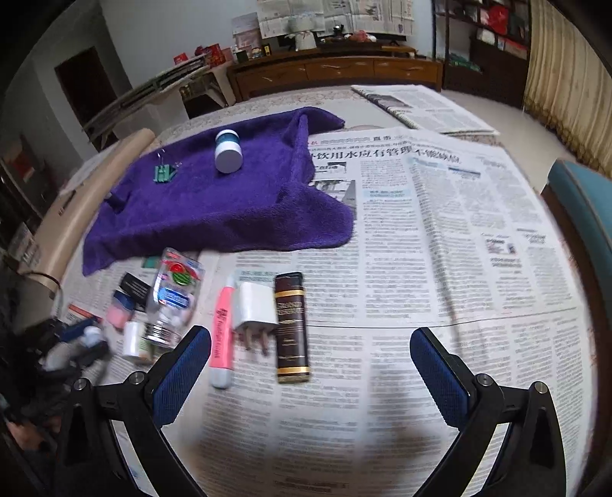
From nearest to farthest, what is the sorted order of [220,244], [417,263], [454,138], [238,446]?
[238,446] < [417,263] < [220,244] < [454,138]

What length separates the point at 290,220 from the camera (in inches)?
7.26

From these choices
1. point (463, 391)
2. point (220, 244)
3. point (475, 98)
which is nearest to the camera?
point (463, 391)

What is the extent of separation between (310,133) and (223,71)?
6.510 feet

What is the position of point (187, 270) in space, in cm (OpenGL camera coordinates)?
(-10.3, -0.8, -18.0)

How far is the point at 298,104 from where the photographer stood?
394 mm

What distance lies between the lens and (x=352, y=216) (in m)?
0.200

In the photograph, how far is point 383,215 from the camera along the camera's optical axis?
20.5 centimetres

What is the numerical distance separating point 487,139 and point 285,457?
47.2cm

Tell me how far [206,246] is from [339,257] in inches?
4.90

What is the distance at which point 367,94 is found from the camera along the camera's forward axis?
1.221 ft

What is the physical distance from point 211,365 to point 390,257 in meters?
0.158

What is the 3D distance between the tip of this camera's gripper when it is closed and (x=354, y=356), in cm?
4.2

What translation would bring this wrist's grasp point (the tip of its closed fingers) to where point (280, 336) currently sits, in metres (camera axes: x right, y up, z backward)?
(-0.021, -0.014, -0.022)

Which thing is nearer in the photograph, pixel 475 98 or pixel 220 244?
pixel 220 244

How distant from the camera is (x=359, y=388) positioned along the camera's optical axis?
0.133 m

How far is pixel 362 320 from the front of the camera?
15.8cm

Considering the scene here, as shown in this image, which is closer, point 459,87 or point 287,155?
point 287,155

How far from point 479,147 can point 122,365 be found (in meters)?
0.522

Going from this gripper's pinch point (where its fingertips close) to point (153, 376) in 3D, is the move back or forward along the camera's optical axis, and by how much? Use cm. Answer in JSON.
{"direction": "back", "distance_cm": 6.6}

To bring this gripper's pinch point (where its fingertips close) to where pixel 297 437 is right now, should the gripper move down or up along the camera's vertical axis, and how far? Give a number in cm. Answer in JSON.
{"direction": "down", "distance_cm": 7.7}

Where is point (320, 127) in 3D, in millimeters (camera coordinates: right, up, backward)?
(14, 194, -302)

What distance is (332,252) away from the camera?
19.3 centimetres

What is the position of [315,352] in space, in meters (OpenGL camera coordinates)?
(0.003, -0.062, -0.151)

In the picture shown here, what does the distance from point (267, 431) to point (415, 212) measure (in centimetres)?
21.7

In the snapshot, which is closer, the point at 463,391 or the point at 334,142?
the point at 463,391

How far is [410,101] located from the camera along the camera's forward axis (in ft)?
1.165
